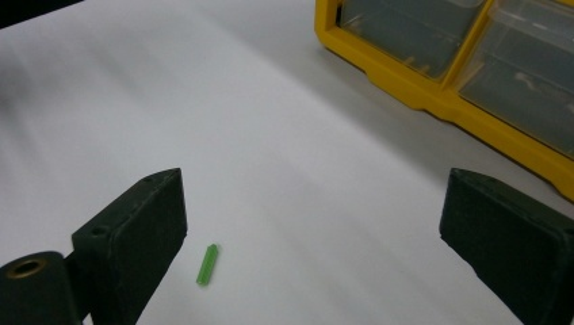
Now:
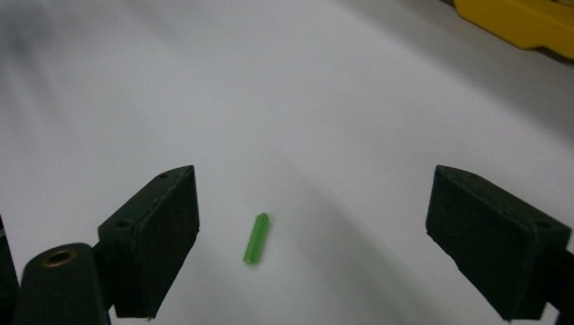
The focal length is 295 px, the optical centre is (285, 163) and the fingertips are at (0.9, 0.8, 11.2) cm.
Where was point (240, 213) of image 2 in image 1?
[193, 244]
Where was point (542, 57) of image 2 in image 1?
[427, 116]
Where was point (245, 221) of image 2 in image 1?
[198, 250]
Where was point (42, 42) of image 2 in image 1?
[24, 99]
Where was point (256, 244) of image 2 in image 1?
[206, 269]
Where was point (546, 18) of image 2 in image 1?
[422, 91]
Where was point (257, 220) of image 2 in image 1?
[207, 250]
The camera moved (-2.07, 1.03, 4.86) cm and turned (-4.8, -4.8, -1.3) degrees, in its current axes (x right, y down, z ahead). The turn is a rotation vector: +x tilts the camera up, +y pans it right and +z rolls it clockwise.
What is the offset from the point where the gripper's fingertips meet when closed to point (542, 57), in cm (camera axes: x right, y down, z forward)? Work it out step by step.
In image 1: (427, 116)
Lens distortion: small
Corrected for the turn = (427, 116) rotated by (4.8, 4.8, 1.3) degrees = (463, 91)
Disparity in x = 463 - 542 = -79 px
Pixels from centre = 463 - 285 = 178 px
Depth = (focal length · move right - pixels from centre · move ahead) / disparity = (295 · (-2.07) - 178 · 4.86) / (-79) = (-610.65 - 865.08) / (-79) = -1475.73 / (-79) = 18.7 cm
Right of the camera = (x - centre x) · depth / focal length = (542 - 285) · 18.7 / 295 = 16.3 cm
Down from the camera = (y - centre y) · depth / focal length = (57 - 163) · 18.7 / 295 = -6.7 cm
Offset = (right, down, depth) - fingertips = (16.3, -6.7, 18.7) - (0.9, 0.8, 11.2) = (15.4, -7.5, 7.5) cm
If I closed now, would that point be between the fingertips? no
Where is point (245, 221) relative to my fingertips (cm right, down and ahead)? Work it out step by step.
In image 1: (198, 250)
Lens distortion: small
Corrected for the turn = (198, 250) rotated by (4.8, 4.8, 1.3) degrees = (224, 221)
Disparity in x = 224 - 245 = -21 px
Pixels from centre = 224 - 285 = -61 px
Depth = (focal length · move right - pixels from centre · move ahead) / disparity = (295 · (-2.07) - (-61) · 4.86) / (-21) = (-610.65 - (-296.46)) / (-21) = -314.19 / (-21) = 15.0 cm
Right of the camera = (x - centre x) · depth / focal length = (245 - 285) · 15.0 / 295 = -2.0 cm
Down from the camera = (y - centre y) · depth / focal length = (221 - 163) · 15.0 / 295 = 2.9 cm
Offset = (right, down, depth) - fingertips = (-2.0, 2.9, 15.0) - (0.9, 0.8, 11.2) = (-2.9, 2.1, 3.8) cm
If I closed now, would that point be between the fingertips? no
